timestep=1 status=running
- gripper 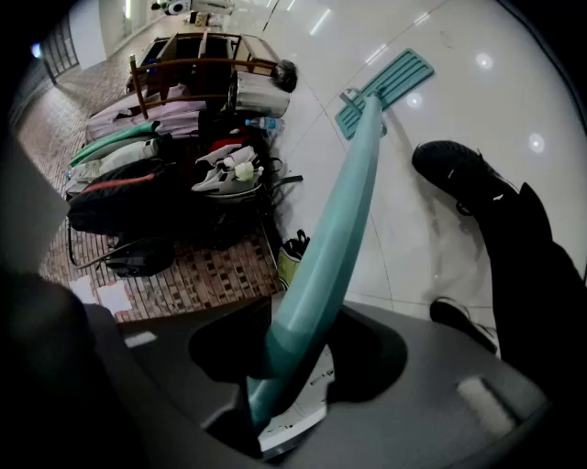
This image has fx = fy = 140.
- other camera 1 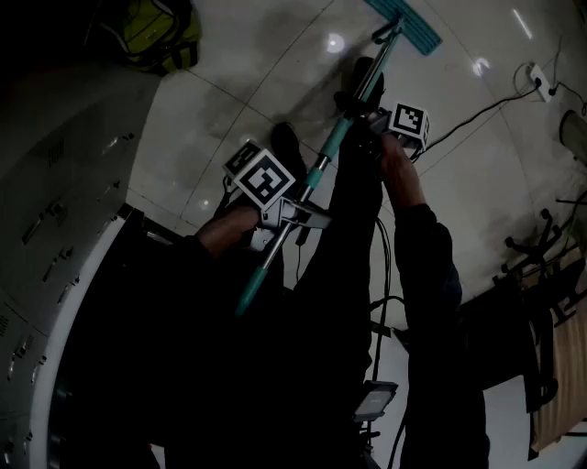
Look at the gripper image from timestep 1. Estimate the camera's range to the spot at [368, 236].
Roughly 45.5 centimeters from the viewpoint.
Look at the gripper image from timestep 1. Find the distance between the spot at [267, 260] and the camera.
Estimated at 101.9 centimeters.
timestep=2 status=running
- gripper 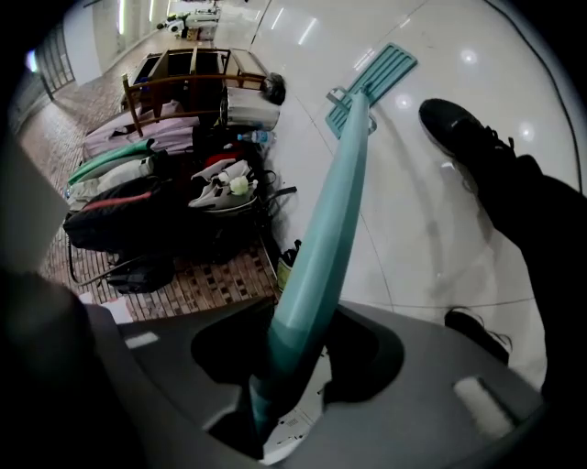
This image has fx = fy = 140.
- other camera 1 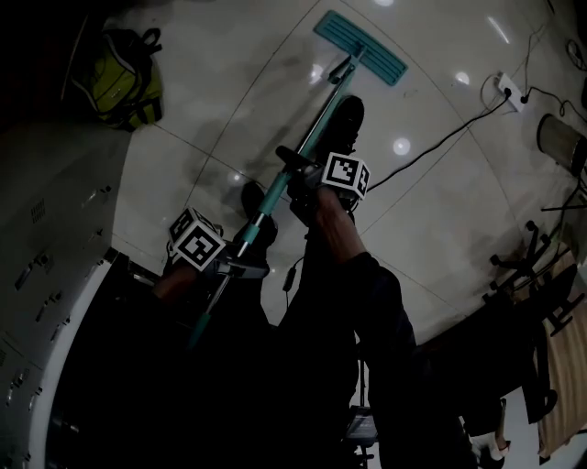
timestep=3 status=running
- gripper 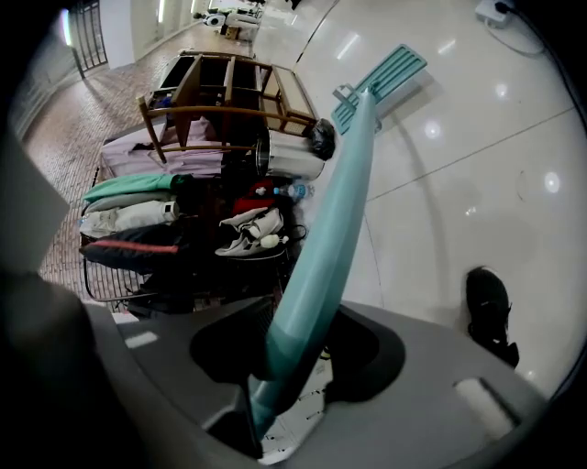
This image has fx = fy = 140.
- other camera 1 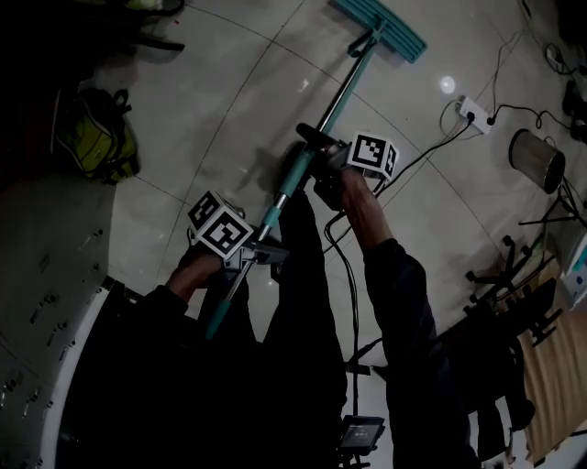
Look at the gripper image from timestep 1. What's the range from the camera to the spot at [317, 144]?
Around 53.2 centimeters.
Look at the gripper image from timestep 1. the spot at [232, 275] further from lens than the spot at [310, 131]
Yes
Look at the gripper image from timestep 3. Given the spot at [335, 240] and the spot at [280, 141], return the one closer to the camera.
Looks like the spot at [335, 240].
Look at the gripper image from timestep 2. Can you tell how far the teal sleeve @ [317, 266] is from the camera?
The teal sleeve @ [317, 266] sits about 8.0 centimeters away.
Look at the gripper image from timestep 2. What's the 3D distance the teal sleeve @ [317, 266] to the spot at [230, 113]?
About 80.3 centimeters apart.
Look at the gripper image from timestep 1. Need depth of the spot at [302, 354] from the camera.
Depth: 6.2 centimeters.
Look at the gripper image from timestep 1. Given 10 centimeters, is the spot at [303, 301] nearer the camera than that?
Yes
